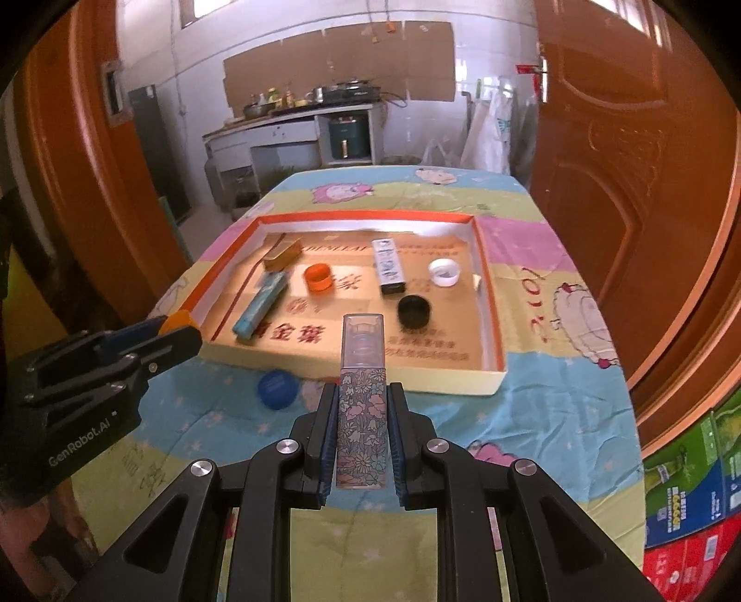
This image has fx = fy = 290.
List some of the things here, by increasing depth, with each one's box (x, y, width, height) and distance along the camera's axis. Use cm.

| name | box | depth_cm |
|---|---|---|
| blue bottle cap | [257, 370, 43, 40] | 20.2 |
| black bottle cap | [397, 295, 34, 35] | 24.1 |
| white bottle cap | [428, 258, 32, 30] | 27.0 |
| orange bottle cap | [303, 263, 30, 29] | 29.1 |
| white plastic bag | [460, 81, 54, 94] | 112.8 |
| green rice cooker | [329, 115, 41, 45] | 151.6 |

